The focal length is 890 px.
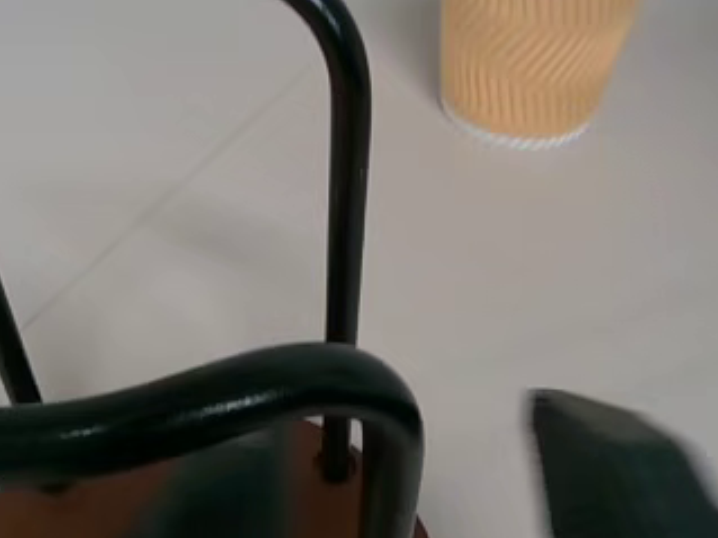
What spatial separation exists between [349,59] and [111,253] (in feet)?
0.558

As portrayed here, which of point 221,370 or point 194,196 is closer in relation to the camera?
point 221,370

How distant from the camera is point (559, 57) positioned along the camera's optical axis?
290 millimetres

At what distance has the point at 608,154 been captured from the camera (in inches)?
12.23

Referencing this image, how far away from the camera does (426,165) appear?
30.5cm

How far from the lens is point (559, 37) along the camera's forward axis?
0.933 feet

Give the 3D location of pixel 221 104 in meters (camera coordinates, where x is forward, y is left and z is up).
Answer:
(0.327, 0.050, 0.060)

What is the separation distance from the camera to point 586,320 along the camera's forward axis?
252 millimetres

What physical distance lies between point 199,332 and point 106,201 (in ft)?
0.221

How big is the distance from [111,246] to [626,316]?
0.506 ft

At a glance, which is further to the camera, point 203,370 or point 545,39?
point 545,39

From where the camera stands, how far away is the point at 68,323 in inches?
9.73

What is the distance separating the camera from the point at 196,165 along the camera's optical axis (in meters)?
0.301

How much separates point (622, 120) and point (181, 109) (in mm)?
158

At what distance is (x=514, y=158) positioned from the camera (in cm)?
30.8

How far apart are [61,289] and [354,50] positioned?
168mm

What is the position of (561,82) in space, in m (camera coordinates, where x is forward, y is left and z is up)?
(0.297, -0.065, 0.060)

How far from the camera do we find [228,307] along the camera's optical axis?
25.3cm

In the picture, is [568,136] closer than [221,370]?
No

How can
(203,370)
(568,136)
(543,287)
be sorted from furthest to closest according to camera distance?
(568,136) → (543,287) → (203,370)

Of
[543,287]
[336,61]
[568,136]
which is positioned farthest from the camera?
[568,136]

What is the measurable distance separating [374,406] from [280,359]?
12 millimetres

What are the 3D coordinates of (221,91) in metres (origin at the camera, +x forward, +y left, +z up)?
(0.333, 0.051, 0.066)
